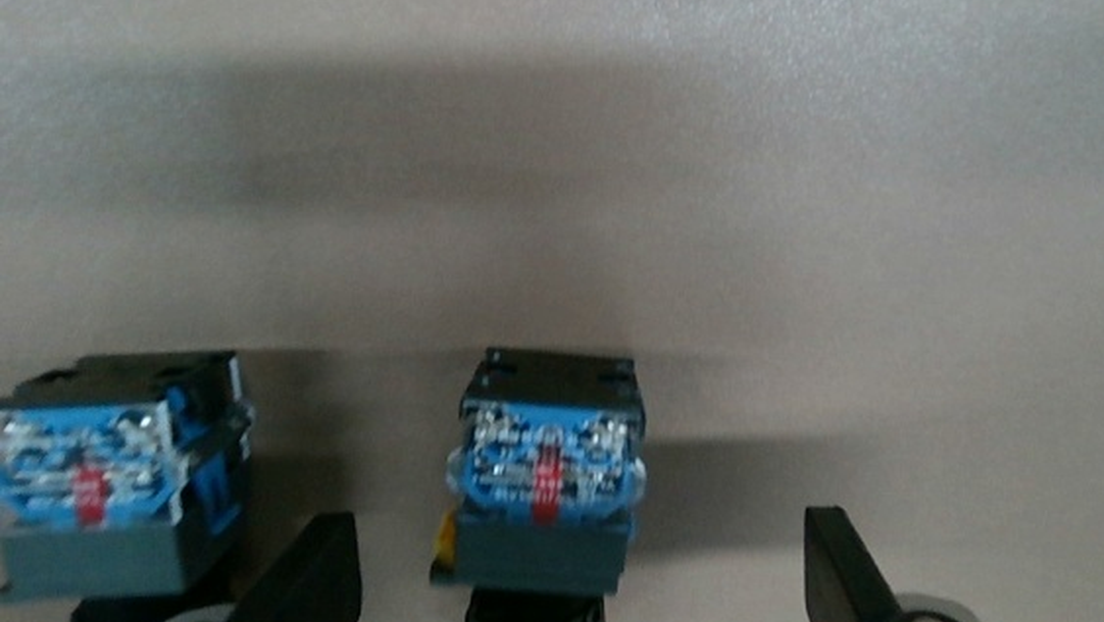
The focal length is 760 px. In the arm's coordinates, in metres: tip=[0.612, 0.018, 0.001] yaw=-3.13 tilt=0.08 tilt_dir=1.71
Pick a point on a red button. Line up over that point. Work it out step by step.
Red button: pixel (546, 460)
Where the gripper would land: (582, 522)
Offset right in the image ≈ -0.006 m
Offset up in the image ≈ 0.023 m
Image right, in the arm's axes = (cos(yaw), sin(yaw)) = (cos(-3.13), sin(-3.13)) = (-1.000, -0.012)
Image up, in the arm's axes = (-sin(yaw), cos(yaw)) = (0.012, -1.000)
Move = offset right × image right + offset up × image up = -0.006 × (-1.000, -0.012) + 0.023 × (0.012, -1.000) = (0.006, -0.023) m
Target = tip + move = (0.612, 0.018) + (0.006, -0.023) = (0.618, -0.005) m
Distance to move = √(0.006² + (-0.023)²) = 0.024 m
Lined up before moving (within 0.02 m)? 0.024 ≥ 0.02, so no
